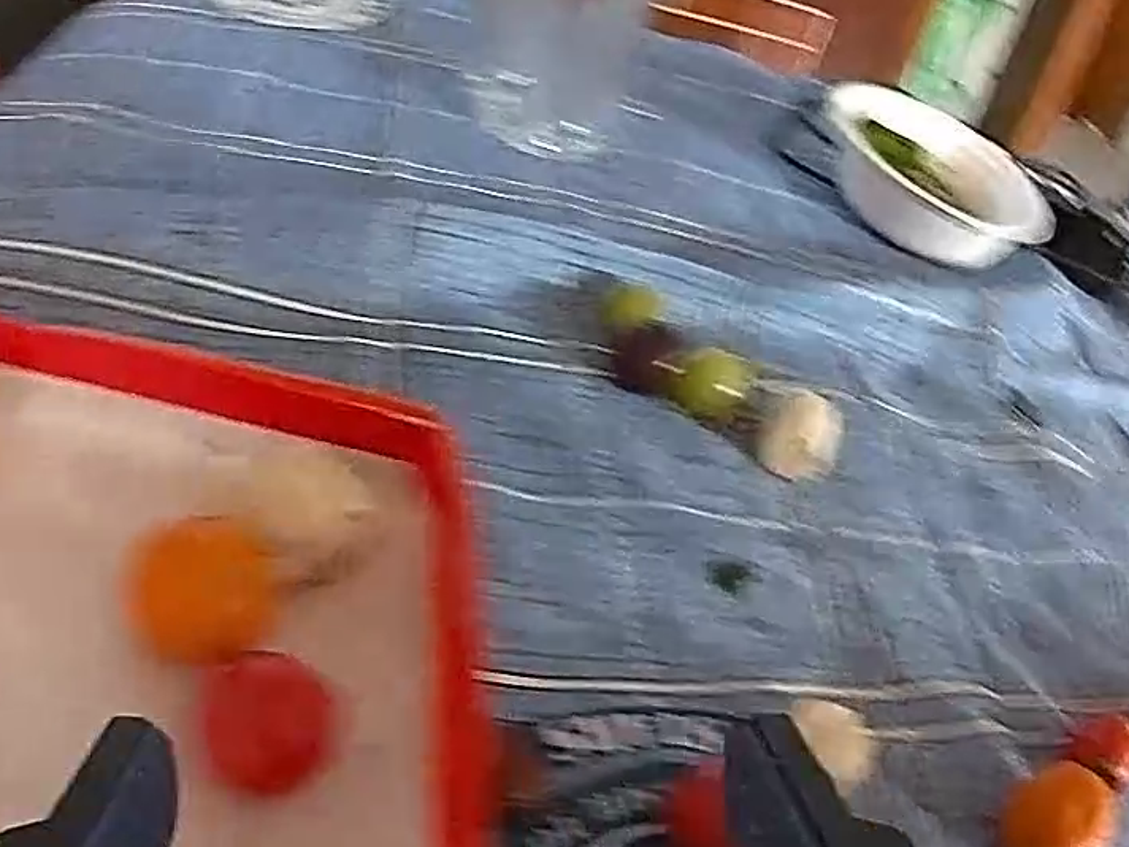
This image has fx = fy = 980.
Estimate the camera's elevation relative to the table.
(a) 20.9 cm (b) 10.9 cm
(a) 20.9 cm
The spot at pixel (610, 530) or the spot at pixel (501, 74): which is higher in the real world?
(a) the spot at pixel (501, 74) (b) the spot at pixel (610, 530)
(a) the spot at pixel (501, 74)
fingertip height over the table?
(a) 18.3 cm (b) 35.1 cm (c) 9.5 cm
(c) 9.5 cm
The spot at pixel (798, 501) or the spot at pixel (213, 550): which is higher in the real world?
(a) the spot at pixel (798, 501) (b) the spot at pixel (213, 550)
(b) the spot at pixel (213, 550)
